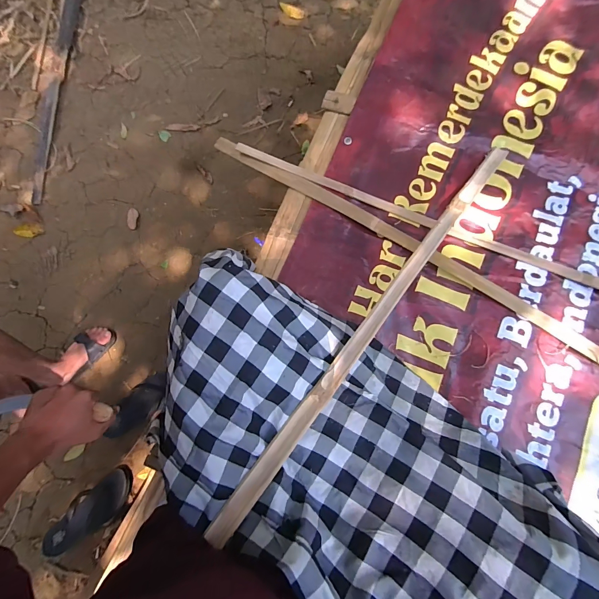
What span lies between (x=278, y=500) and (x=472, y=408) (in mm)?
383

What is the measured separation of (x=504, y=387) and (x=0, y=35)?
2245mm

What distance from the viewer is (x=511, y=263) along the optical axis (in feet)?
2.192

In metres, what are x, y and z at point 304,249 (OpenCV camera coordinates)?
(0.012, -0.109, 0.707)

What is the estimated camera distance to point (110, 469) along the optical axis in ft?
3.420

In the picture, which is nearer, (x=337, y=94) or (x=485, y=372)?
(x=485, y=372)

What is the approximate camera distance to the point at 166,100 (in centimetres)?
131.5

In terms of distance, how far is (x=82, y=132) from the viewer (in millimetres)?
1290

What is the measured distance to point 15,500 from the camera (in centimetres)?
101.4

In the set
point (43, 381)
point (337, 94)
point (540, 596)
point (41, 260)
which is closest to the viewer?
point (540, 596)

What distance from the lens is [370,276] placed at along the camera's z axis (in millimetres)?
685

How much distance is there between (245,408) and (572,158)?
84.0cm

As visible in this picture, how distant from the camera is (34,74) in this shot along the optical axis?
1.344m

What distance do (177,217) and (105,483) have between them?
91.9 cm

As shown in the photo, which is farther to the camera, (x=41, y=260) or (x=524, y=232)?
(x=41, y=260)

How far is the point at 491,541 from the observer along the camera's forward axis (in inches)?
16.55

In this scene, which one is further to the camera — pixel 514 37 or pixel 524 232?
pixel 514 37

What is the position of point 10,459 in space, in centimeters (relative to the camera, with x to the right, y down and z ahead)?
(-35.5, 19.6, 40.1)

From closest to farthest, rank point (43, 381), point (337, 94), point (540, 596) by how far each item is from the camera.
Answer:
point (540, 596), point (337, 94), point (43, 381)

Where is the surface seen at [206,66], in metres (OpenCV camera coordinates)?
(-0.384, -0.964, 1.352)

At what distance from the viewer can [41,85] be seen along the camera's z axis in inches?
52.53

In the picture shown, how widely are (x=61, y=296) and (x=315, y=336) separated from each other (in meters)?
1.084

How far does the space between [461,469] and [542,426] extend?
252 mm
